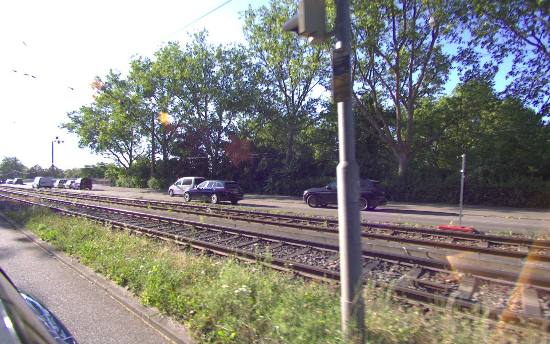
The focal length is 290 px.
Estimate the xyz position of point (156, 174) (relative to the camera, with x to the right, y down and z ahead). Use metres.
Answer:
(-17.05, 0.55, 42.81)

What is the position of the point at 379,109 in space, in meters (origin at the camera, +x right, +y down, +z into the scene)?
(9.25, -5.03, 24.20)

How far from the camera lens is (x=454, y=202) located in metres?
17.2

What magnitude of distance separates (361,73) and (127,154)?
5370 centimetres

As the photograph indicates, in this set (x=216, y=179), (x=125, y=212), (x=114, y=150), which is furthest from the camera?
(x=114, y=150)

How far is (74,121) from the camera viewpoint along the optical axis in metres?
45.2

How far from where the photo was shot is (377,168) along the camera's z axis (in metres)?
21.7

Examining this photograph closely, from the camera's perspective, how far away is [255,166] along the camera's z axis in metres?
28.8

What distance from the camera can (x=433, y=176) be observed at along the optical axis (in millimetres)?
20015

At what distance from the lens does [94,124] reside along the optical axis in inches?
1603

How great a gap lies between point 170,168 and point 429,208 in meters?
29.9

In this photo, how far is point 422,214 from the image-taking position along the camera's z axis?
14472mm

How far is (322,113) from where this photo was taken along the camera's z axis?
95.5 feet

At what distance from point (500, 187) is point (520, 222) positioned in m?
5.46

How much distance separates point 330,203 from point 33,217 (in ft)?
41.9

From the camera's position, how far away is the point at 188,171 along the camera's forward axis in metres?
35.7

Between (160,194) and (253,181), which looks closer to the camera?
(253,181)

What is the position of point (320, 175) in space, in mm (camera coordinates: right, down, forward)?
(4479, 356, 25605)

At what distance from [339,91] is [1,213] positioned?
16879 millimetres

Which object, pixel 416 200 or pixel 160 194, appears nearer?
pixel 416 200

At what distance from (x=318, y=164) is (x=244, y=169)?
7.90m

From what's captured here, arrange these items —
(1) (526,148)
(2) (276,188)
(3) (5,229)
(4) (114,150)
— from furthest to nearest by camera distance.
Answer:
1. (4) (114,150)
2. (2) (276,188)
3. (1) (526,148)
4. (3) (5,229)
